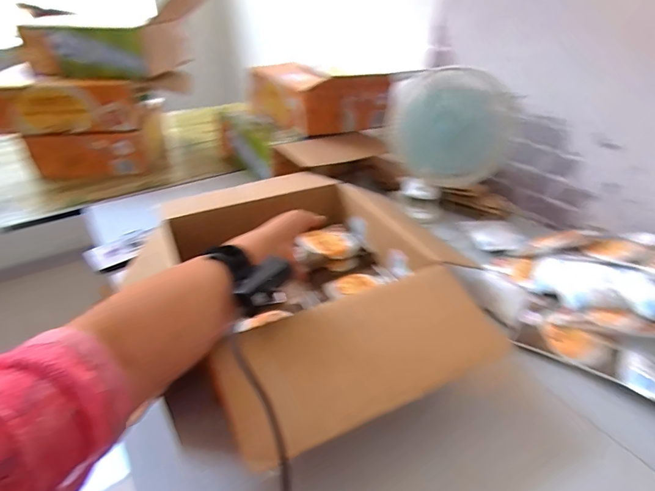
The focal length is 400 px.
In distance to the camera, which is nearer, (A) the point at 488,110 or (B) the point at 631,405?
(B) the point at 631,405

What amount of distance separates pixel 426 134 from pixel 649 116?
1.181ft

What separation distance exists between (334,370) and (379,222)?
29.4cm

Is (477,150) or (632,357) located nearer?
(632,357)

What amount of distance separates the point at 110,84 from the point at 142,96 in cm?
11.0

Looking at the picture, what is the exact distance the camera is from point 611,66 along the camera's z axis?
0.671 m

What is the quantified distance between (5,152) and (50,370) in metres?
1.174

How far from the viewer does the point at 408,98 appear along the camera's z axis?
75.5 cm

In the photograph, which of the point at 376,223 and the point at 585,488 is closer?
the point at 585,488

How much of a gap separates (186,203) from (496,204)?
0.665 metres

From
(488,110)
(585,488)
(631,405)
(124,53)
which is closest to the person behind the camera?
(585,488)

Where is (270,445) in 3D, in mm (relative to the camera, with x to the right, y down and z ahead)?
(-50, 174, 343)

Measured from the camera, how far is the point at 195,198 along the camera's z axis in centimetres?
77.1

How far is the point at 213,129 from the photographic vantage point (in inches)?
52.34

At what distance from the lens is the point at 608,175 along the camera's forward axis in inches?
28.31

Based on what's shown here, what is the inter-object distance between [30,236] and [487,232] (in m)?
1.454

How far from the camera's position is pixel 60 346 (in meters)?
0.293

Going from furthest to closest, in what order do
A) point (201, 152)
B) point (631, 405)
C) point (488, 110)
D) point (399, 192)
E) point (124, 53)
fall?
point (201, 152), point (124, 53), point (399, 192), point (488, 110), point (631, 405)

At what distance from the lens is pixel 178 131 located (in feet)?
4.491

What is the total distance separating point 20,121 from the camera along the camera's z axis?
0.911 meters

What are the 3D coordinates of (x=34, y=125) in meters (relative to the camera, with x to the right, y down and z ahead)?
(-0.688, -0.282, 0.929)

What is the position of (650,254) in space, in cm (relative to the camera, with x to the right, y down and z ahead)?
(44.7, 1.2, 54.8)

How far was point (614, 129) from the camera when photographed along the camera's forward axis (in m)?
0.688
